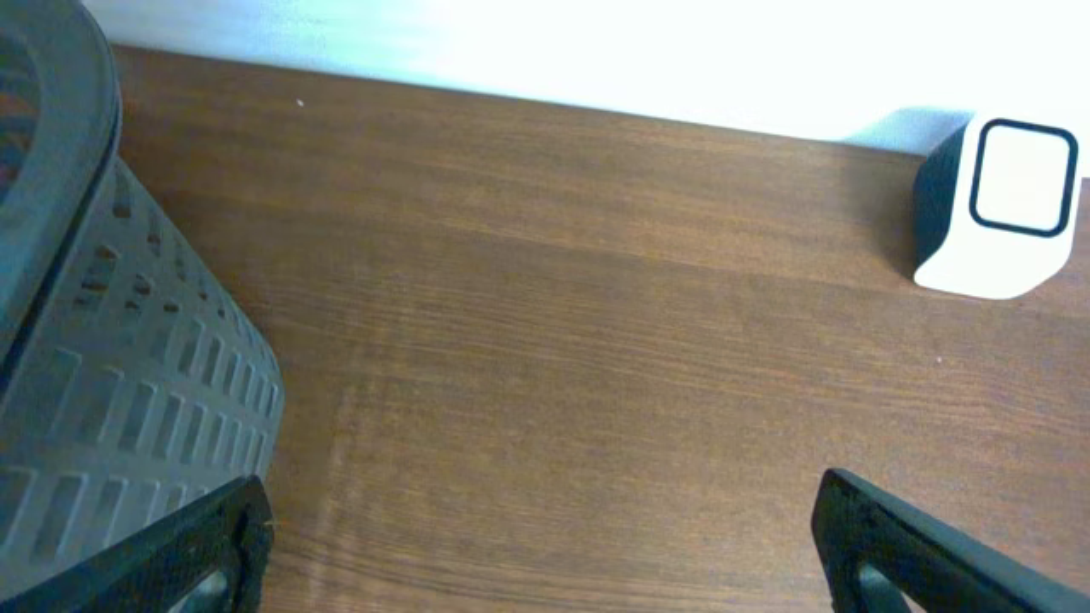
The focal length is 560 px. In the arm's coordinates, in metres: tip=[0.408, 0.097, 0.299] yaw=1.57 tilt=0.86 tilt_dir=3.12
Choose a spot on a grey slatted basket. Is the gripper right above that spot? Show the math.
Grey slatted basket: at (142, 383)
Where the gripper would land: (528, 533)
Gap right in the image ≈ -0.158 m
Gap up in the image ≈ 0.051 m
Image right, in the arm's axes = (cos(yaw), sin(yaw)) = (cos(1.57), sin(1.57)) = (0.001, 1.000)
Image up, in the arm's axes = (-sin(yaw), cos(yaw)) = (-1.000, 0.001)
Move = gap right × image right + gap up × image up = -0.158 × (0.001, 1.000) + 0.051 × (-1.000, 0.001) = (-0.051, -0.158) m
Target = tip + move = (0.408, 0.097) + (-0.051, -0.158) = (0.357, -0.061) m
Distance to move = √((-0.051)² + (-0.158)²) = 0.166 m
Lined up (within 0.02 m)? 0.166 ≥ 0.02, so no
